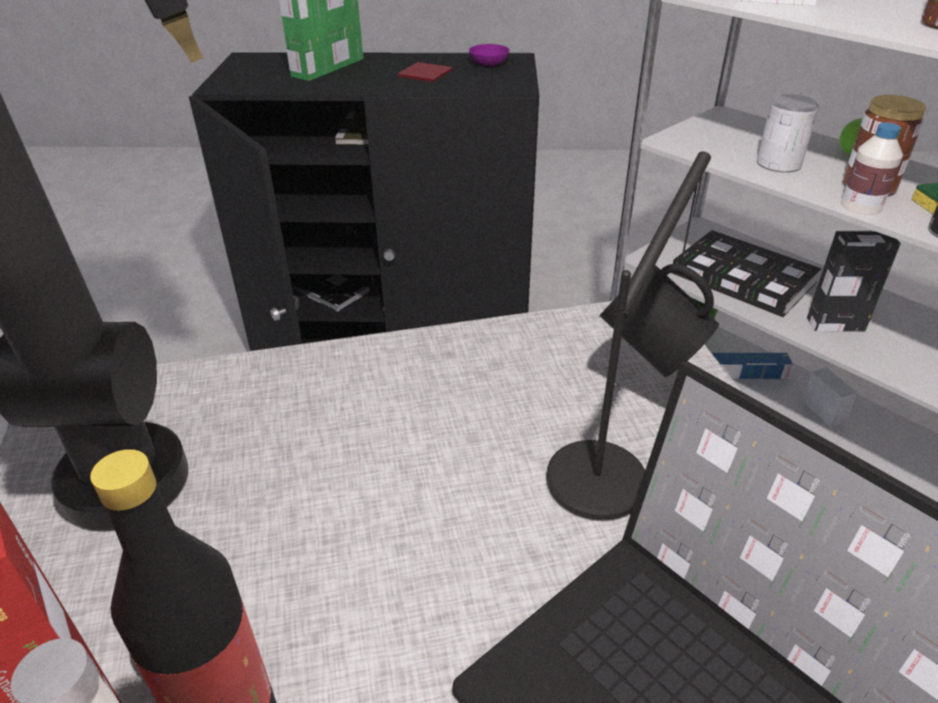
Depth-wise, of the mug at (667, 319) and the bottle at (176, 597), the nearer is the bottle.
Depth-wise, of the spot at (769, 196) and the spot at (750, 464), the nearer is the spot at (750, 464).
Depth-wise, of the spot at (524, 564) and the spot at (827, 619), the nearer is the spot at (827, 619).
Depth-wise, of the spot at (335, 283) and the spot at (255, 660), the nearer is the spot at (255, 660).
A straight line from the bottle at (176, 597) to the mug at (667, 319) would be 56.5 cm long.
